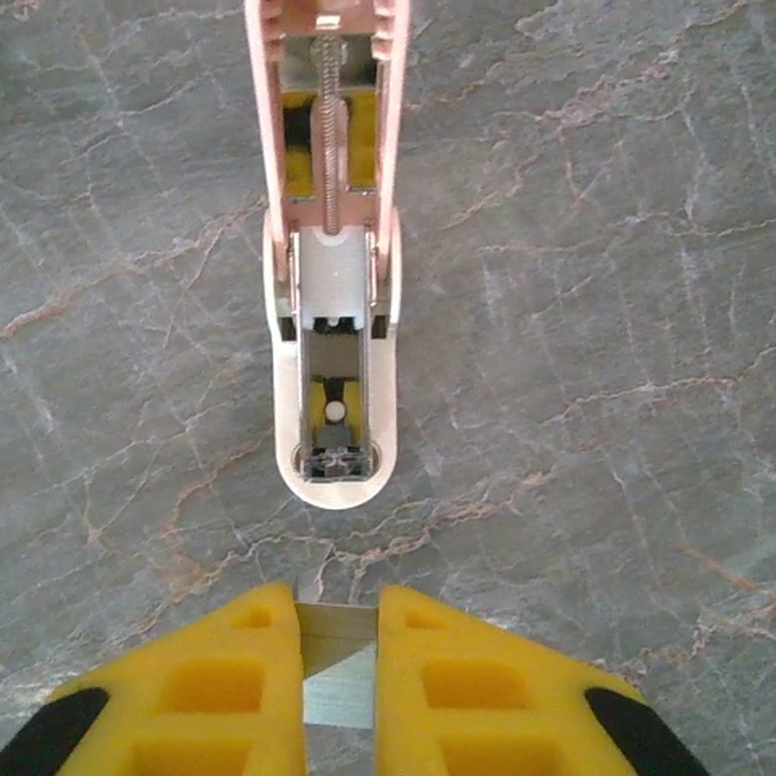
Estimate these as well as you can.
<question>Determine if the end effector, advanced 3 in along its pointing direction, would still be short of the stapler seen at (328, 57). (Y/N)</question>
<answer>N</answer>
